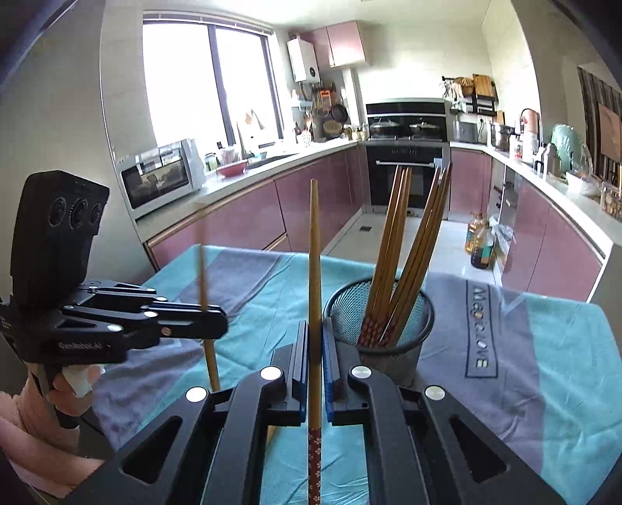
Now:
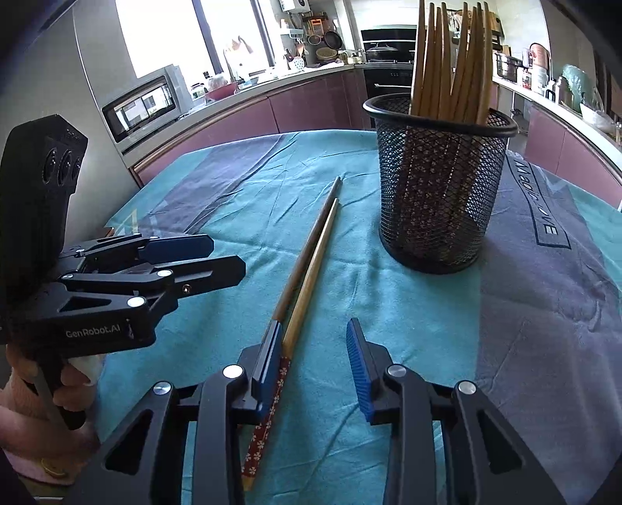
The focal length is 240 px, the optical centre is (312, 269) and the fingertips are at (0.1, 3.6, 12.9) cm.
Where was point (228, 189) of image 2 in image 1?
[234, 309]
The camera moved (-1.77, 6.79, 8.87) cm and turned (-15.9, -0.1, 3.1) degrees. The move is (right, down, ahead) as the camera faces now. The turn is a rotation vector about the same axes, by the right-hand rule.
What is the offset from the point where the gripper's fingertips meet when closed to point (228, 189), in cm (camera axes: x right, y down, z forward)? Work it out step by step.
Same point in image 1: (234, 309)
Lens distortion: too large to triangulate
Depth by eye: about 27.2 cm
Right of the camera: about -10.4 cm
Down from the camera: about -9.8 cm
From the fingertips = (right, down, depth) - fingertips = (-10.4, -9.8, 27.2) - (0.1, 3.6, 12.9) = (-10.5, -13.4, 14.3) cm
Between the fingers? no
